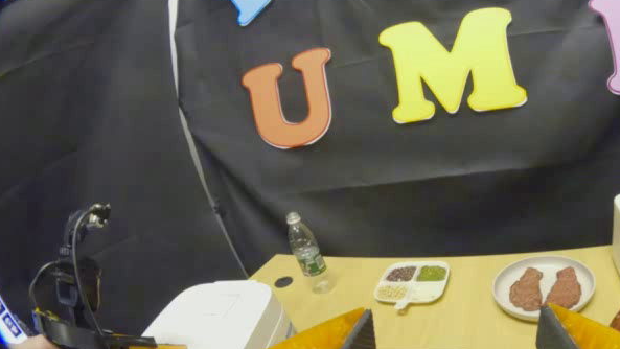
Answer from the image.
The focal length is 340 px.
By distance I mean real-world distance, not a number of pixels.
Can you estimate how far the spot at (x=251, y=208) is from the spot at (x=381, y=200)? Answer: 48.3 centimeters or so.
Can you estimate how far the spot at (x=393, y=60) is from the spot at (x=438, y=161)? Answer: 34.0 centimeters or so.
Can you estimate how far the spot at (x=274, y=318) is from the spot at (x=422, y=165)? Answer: 59.1 centimeters or so.
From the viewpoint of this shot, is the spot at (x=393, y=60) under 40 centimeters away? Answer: No.
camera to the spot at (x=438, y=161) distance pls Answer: Looks like 83.8 centimeters.
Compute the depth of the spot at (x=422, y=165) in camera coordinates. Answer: Its depth is about 86.3 centimeters.
